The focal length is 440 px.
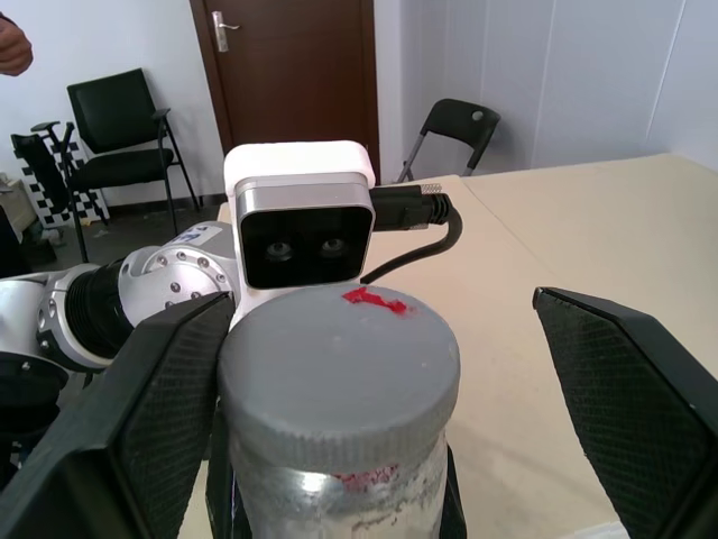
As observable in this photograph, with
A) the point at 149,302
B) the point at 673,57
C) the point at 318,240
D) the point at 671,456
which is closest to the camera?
the point at 671,456

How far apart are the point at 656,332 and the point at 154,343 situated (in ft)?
0.266

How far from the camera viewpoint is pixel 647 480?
0.215ft

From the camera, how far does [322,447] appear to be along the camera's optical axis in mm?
66

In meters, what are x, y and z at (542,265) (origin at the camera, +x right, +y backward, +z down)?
(0.216, -0.497, -0.005)

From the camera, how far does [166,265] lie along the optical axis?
0.228 metres

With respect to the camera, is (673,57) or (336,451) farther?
(673,57)

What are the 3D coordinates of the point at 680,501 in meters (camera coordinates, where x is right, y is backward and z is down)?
(0.045, -0.060, 0.032)

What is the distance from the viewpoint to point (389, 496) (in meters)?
0.072

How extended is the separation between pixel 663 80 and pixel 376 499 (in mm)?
968

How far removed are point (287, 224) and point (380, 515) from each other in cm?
8.3

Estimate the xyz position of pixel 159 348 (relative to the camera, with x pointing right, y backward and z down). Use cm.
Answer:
(-2.9, -6.7, 1.2)

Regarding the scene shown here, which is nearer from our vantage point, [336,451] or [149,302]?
[336,451]

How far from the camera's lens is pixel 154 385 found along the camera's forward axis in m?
0.062

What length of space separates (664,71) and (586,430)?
93.6cm

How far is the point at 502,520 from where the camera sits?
0.258 meters

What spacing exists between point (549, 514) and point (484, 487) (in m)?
0.039

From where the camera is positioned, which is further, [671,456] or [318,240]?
[318,240]

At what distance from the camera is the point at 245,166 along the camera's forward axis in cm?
13.3

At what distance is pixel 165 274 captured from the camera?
0.227 m

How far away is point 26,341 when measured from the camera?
0.244m

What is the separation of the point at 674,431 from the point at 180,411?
72 millimetres

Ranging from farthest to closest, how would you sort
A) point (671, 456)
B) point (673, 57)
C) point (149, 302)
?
point (673, 57) > point (149, 302) > point (671, 456)
